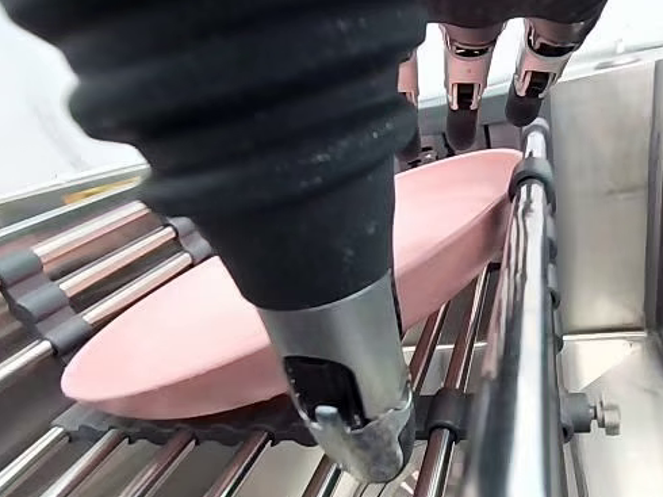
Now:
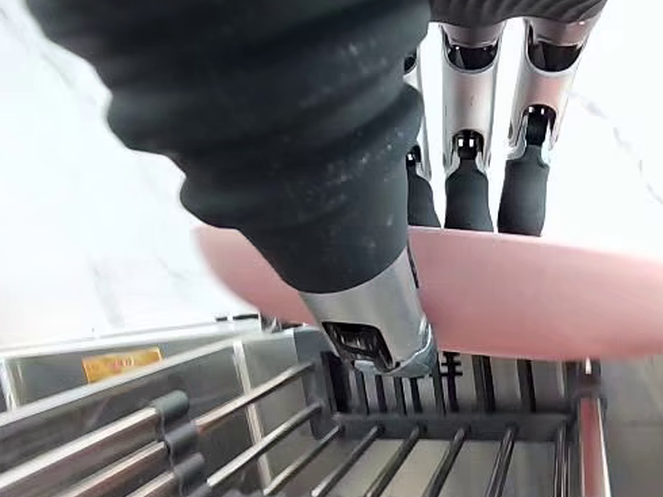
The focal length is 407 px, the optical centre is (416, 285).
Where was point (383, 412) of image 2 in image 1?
hidden
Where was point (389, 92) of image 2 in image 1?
on the gripper
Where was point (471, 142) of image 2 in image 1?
moved
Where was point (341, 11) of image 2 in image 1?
on the gripper
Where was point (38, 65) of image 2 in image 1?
out of view
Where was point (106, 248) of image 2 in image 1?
[54, 122]
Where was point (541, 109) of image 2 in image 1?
moved
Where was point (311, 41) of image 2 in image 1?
on the gripper
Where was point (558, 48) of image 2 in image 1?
on the gripper
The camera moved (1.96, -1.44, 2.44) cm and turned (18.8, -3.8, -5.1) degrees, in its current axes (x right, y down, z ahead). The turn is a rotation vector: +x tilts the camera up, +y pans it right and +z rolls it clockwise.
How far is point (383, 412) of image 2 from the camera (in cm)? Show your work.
Match in image 1: hidden, so can't triangulate
Estimated depth ≈ 27.7 cm
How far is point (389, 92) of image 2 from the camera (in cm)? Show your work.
Match in image 1: it moves with the camera, so can't triangulate
Estimated depth ≈ 5.5 cm
